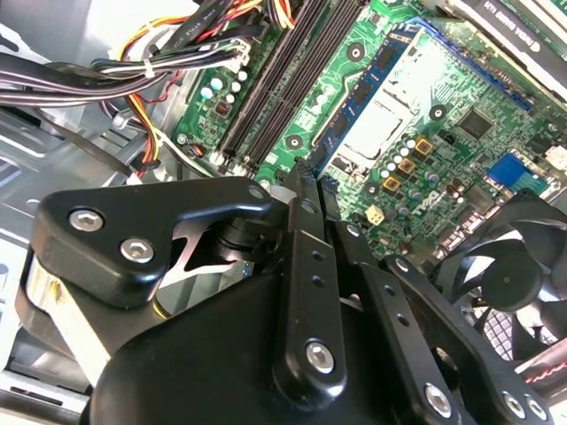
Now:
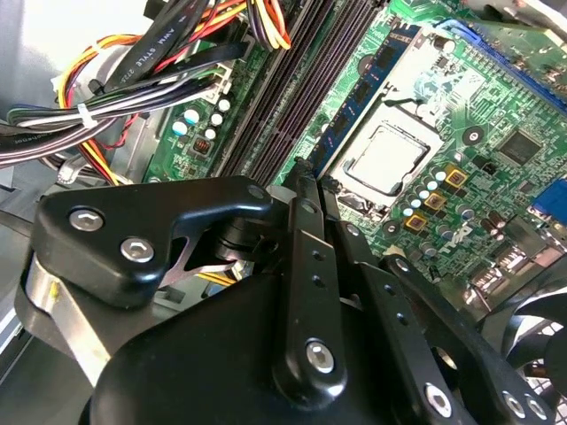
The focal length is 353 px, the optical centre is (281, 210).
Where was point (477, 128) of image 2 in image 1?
[440, 107]
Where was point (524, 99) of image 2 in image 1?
[477, 84]
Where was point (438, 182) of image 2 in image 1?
[410, 150]
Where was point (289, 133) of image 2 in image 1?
[291, 102]
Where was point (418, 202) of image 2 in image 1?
[393, 165]
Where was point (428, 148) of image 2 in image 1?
[401, 120]
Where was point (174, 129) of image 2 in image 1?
[201, 94]
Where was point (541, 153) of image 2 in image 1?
[493, 130]
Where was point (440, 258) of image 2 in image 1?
[413, 219]
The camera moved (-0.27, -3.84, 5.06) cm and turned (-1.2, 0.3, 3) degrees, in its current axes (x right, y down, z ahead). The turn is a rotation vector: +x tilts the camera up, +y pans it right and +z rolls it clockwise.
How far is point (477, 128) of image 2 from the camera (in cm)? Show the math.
Match in image 1: (440, 107)
Lens distortion: small
Without the rotation = (440, 107) rotated by (1.2, -0.3, -3) degrees = (433, 91)
Disparity in x = 433 - 477 = -44 px
Pixels from centre = 433 - 281 = 152 px
Depth = (focal length × move right - pixels from centre × move ahead) / disparity = (353 × (-0.27) - 152 × 5.06) / (-44) = (-95.31 - 769.12) / (-44) = -864.43 / (-44) = 19.6 cm
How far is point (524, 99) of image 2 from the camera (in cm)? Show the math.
Match in image 1: (477, 84)
Lens distortion: small
Without the rotation = (477, 84) rotated by (1.2, -0.3, -3) degrees = (469, 66)
Disparity in x = 469 - 524 = -55 px
Pixels from centre = 469 - 281 = 188 px
Depth = (focal length × move right - pixels from centre × move ahead) / disparity = (353 × (-0.27) - 188 × 5.06) / (-55) = (-95.31 - 951.28) / (-55) = -1046.59 / (-55) = 19.0 cm
